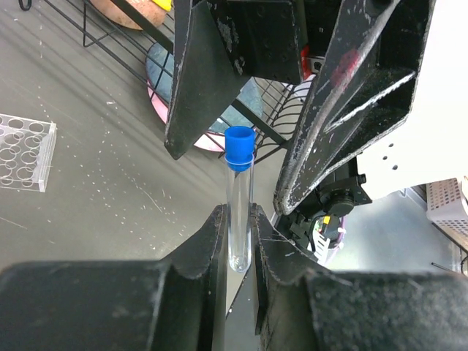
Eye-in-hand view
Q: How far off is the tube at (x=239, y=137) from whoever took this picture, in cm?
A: I'd estimate 11.7 centimeters.
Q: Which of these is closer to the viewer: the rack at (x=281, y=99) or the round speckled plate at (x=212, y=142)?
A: Should be the round speckled plate.
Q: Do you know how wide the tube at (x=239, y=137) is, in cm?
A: Just about 1.1 centimeters.
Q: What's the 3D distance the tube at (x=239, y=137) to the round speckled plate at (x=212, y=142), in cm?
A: They're about 31.8 centimeters apart.
